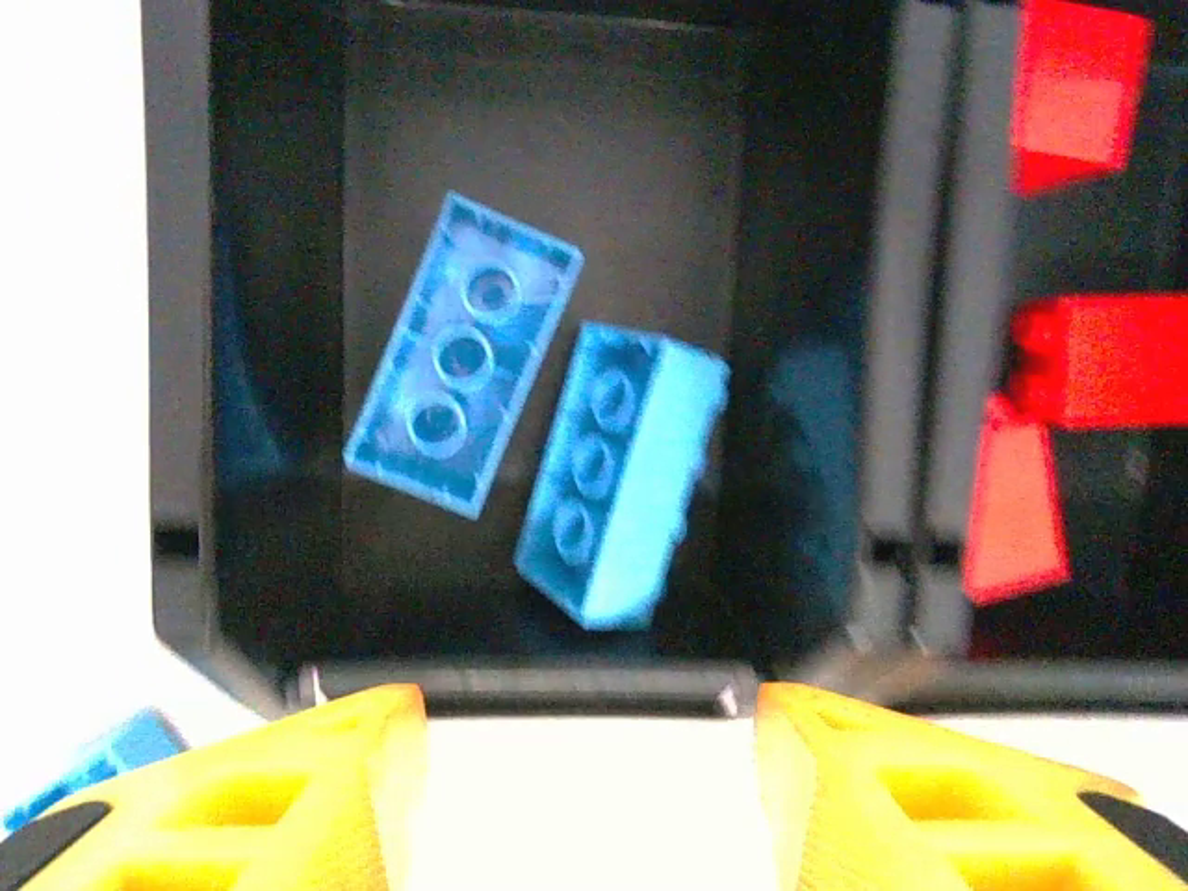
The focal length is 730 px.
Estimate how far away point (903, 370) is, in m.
0.115
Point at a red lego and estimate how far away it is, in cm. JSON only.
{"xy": [1083, 54], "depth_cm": 15.5}
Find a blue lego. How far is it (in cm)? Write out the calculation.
Pixel: (492, 286)
Edge pixels: (408, 493), (518, 222)
Span in pixels = √((518 - 408)² + (493 - 222)²) = 292 px
True span ≈ 6.4 cm
Distance = focal length · true span / span in pixels = 730 · 6.4 / 292 = 16.0 cm
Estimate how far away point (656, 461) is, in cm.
15.9
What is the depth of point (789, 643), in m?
0.145
